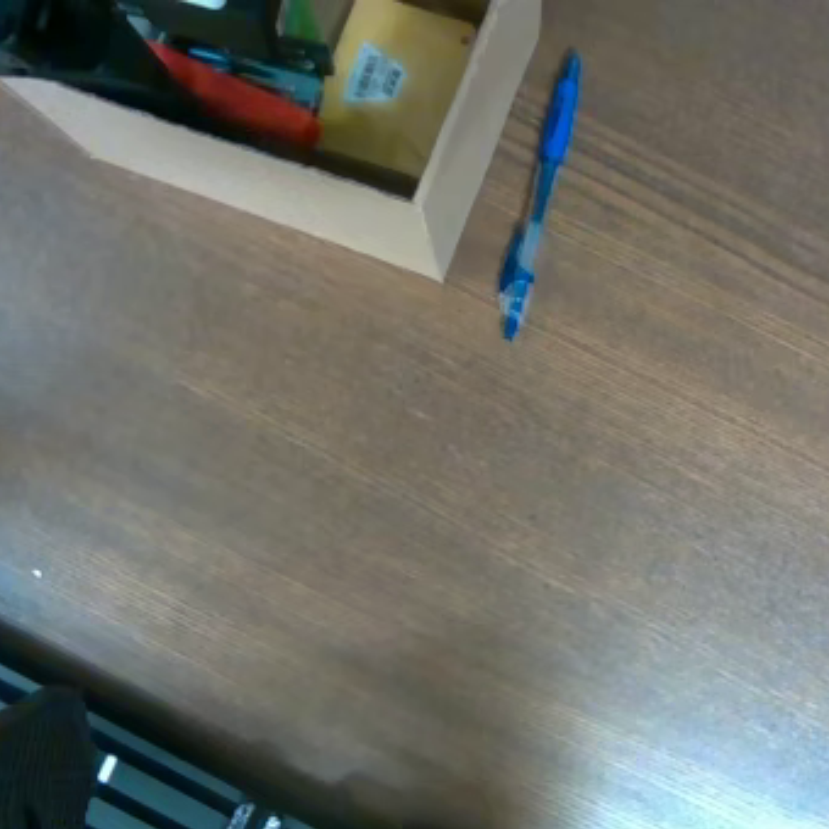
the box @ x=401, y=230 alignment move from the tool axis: 3.2cm left, then 1.2cm up
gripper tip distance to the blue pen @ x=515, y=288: 30.5cm
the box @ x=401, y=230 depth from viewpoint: 33.3cm
